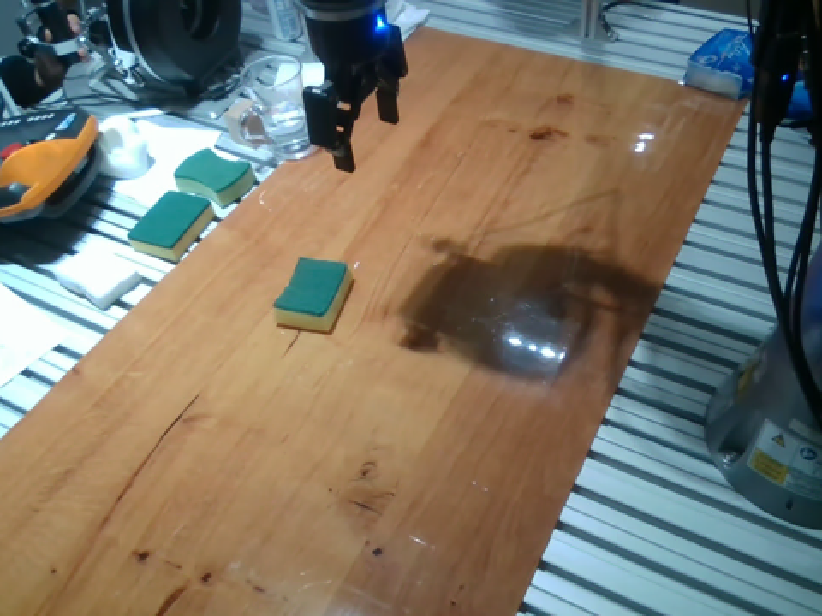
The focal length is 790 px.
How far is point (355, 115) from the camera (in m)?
0.766
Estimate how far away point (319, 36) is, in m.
0.714
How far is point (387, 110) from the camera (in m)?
0.851
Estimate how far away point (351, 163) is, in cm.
79.8
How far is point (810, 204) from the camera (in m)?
0.541
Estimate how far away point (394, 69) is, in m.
0.833
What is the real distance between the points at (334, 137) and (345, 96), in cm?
4.1
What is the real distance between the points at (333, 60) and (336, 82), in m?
0.021
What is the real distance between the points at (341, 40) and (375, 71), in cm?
6.7
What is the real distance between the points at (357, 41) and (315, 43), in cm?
4.1
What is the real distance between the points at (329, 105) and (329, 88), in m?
0.018
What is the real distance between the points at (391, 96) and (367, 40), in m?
0.122
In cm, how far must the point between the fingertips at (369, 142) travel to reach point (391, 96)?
5.4
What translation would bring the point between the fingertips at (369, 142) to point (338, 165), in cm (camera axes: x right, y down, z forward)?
-2.6, 3.1, -4.0
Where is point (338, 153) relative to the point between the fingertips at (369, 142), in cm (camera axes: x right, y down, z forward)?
-2.4, 2.1, -5.4
